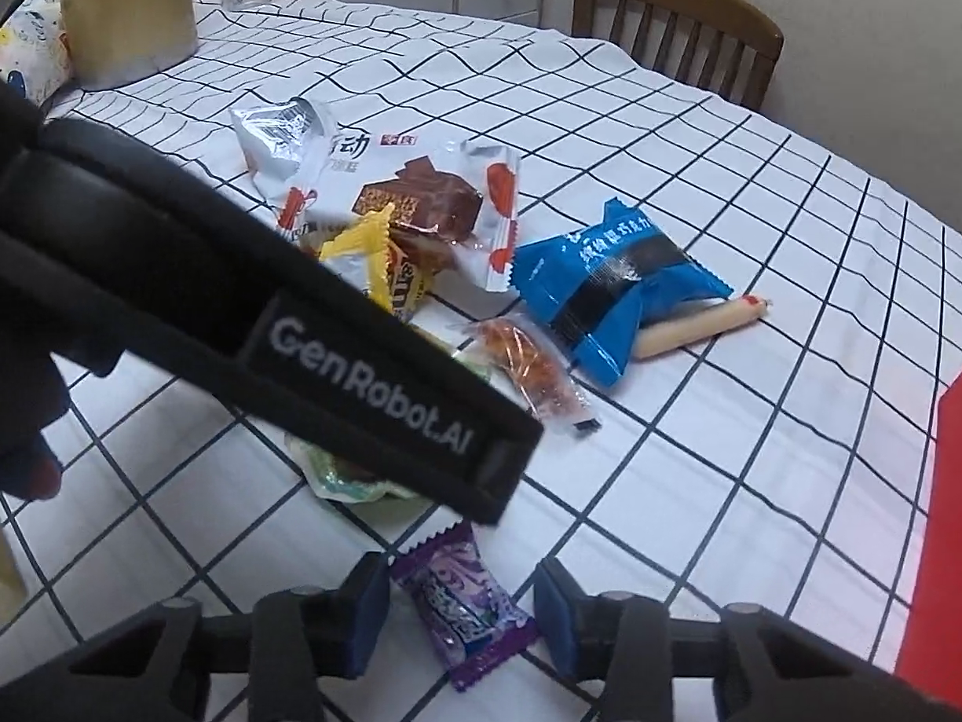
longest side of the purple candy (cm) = 3.9
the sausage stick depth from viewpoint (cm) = 21.8
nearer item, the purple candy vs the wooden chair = purple candy
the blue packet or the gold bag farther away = gold bag
